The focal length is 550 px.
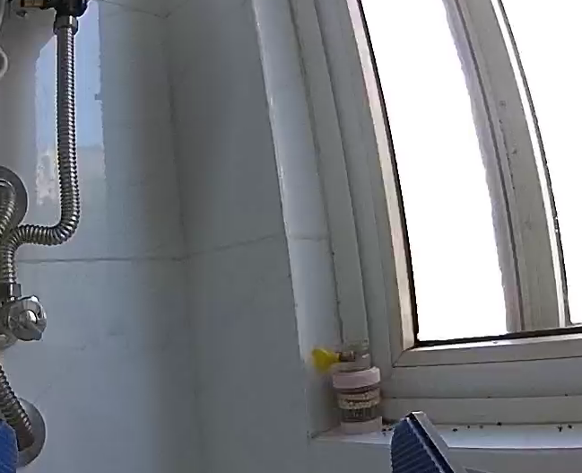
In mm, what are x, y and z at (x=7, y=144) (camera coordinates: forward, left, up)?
(460, 260, 91)

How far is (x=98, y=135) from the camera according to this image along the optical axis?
0.542 metres

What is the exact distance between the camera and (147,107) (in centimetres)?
59.8

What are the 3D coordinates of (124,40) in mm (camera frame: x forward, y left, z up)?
(589, 185, 229)

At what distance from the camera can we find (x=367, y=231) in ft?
1.779

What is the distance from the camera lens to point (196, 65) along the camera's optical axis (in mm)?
598

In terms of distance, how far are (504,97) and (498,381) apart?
260mm

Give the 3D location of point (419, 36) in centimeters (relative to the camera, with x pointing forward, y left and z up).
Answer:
(54.3, -13.9, 20.9)

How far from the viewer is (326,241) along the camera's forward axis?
553 mm

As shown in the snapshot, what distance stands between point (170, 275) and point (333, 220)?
0.183 m

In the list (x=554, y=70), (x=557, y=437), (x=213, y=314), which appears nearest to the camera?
(x=557, y=437)

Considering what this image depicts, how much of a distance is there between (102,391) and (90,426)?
37 mm

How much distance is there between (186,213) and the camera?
1.975 ft

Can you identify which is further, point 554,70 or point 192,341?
point 192,341

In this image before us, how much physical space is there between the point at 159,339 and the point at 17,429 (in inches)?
8.37

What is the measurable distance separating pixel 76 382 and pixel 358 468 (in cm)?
27.1

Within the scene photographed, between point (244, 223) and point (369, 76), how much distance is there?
201 mm

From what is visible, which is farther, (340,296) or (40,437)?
(340,296)

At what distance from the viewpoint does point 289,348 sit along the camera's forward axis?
0.505 metres

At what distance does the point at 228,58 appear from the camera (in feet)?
1.859

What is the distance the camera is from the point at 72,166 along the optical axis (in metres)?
0.441

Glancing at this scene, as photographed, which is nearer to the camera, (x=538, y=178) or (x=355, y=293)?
(x=538, y=178)

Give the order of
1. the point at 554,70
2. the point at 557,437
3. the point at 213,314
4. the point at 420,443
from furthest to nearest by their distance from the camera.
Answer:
the point at 213,314, the point at 554,70, the point at 557,437, the point at 420,443
